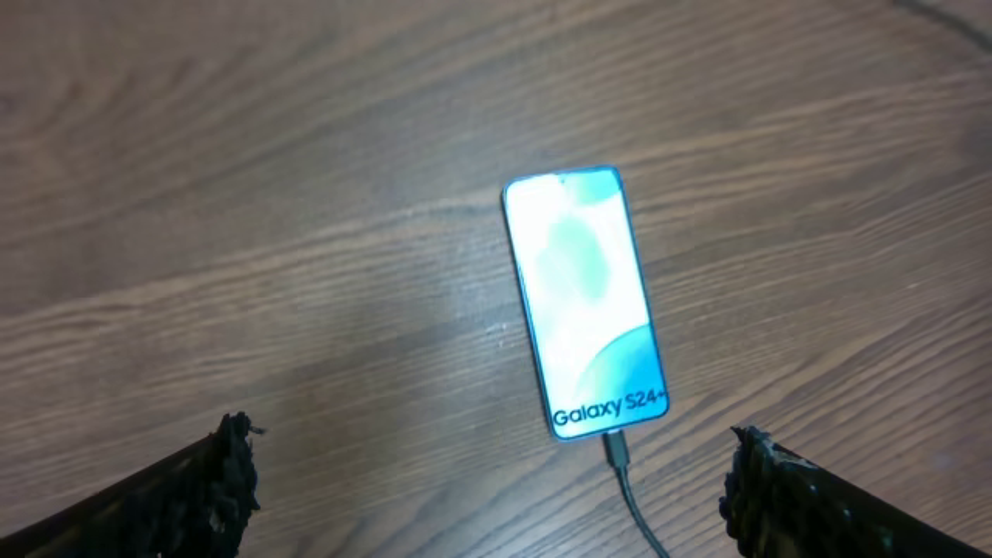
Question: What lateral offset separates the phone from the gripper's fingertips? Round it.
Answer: right: 5 cm

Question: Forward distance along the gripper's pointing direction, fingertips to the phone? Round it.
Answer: 20 cm

